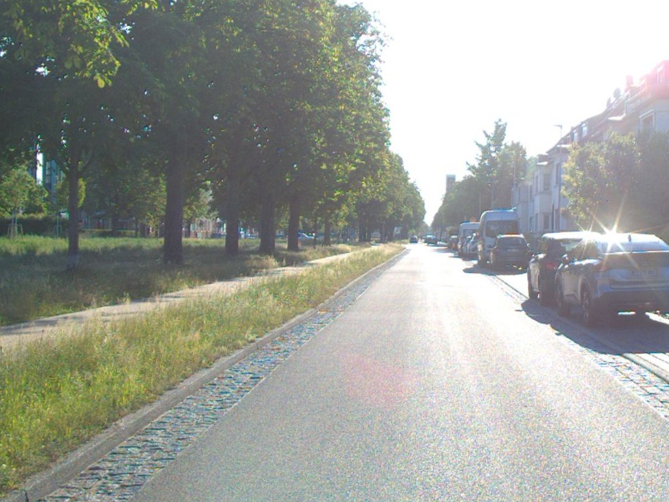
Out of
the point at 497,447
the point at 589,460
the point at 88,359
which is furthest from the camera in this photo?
the point at 88,359

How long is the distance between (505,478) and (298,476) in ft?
4.40

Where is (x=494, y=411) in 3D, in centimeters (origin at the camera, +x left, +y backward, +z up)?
(-139, -899, -133)

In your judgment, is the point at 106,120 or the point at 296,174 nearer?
the point at 106,120

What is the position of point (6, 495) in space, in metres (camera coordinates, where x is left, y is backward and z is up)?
(1.84, -6.16, -1.32)

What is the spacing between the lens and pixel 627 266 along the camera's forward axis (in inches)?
676

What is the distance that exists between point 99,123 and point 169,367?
13.1 meters

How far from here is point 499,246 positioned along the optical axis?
43.8 metres

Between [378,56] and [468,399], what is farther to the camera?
[378,56]

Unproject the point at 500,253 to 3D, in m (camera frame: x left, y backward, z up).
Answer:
(-7.05, -43.91, -0.09)

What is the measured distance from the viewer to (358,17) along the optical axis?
44.2 meters

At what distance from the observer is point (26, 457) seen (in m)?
6.86

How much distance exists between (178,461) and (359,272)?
97.6ft

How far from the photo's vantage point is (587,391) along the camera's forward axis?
1022cm

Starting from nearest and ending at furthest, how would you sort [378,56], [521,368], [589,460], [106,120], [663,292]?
[589,460] → [521,368] → [663,292] → [106,120] → [378,56]

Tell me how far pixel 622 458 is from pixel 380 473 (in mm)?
1745

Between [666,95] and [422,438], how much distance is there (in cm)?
3681

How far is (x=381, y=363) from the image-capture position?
12.5 metres

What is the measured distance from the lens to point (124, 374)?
8879 mm

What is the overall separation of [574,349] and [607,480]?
7.58 metres

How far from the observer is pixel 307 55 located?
35.5 meters

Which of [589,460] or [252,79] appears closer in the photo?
[589,460]

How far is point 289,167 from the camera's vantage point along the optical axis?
167ft
